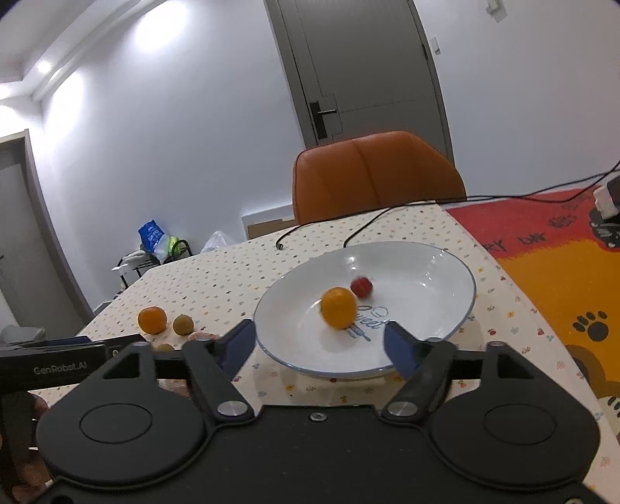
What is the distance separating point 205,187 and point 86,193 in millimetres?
1243

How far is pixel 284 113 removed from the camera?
1597 millimetres

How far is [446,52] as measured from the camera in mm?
1153

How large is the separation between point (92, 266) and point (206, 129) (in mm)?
1777

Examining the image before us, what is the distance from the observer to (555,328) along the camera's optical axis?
187mm

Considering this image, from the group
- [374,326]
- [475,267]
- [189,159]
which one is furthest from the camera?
[189,159]

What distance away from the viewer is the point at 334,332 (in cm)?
27.1

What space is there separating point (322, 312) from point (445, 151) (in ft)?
5.619

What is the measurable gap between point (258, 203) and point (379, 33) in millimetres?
1355

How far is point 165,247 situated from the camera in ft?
6.023

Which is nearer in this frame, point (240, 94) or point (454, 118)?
point (454, 118)

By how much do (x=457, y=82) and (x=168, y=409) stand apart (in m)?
1.675

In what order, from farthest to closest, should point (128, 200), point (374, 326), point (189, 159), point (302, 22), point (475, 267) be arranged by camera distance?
point (128, 200) > point (189, 159) > point (302, 22) > point (475, 267) > point (374, 326)

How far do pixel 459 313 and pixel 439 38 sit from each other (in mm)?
1652

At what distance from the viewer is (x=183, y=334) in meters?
0.331

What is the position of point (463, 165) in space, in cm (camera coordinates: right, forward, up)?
(84.8, 148.6, 53.0)

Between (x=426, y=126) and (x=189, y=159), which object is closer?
(x=426, y=126)

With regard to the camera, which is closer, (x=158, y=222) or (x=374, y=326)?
(x=374, y=326)

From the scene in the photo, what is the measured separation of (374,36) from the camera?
1.349m

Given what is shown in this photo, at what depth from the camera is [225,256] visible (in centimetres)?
57.6

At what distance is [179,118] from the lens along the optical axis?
5.299 ft

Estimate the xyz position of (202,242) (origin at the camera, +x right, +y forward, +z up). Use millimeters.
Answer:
(-840, 1965, 94)

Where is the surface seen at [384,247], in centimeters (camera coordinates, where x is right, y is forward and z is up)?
(7.8, 33.9, 1.0)
